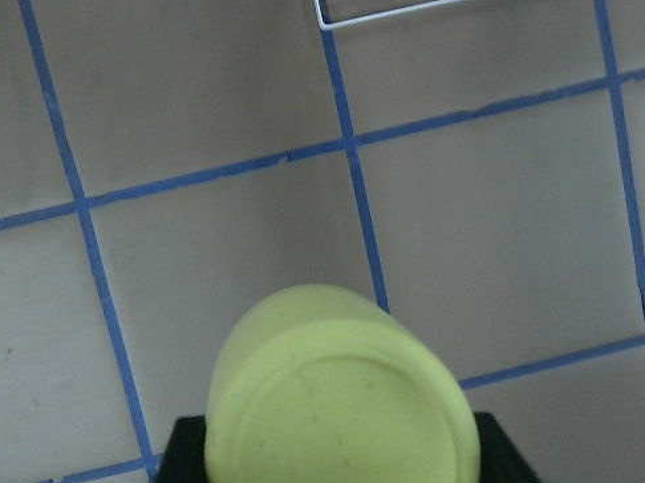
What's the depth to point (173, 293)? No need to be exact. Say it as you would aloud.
five hundred forty-one millimetres
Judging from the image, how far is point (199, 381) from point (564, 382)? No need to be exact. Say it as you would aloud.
three hundred thirty-nine millimetres
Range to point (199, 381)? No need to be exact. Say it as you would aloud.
five hundred fifty-six millimetres
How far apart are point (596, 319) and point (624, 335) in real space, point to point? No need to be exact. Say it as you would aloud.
thirty-two millimetres
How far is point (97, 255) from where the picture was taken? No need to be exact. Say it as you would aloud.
five hundred twenty-eight millimetres
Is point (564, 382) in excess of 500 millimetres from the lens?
yes
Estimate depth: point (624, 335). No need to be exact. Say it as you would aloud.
five hundred ninety-four millimetres
